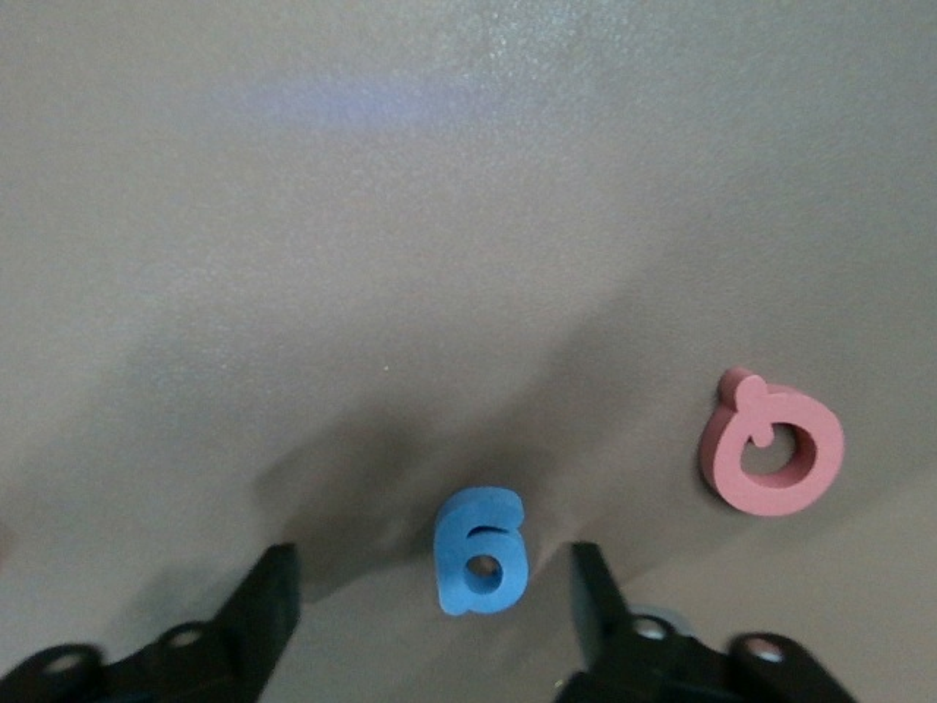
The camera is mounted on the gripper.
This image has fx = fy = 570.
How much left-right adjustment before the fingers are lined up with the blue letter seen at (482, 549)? 0.013 metres right
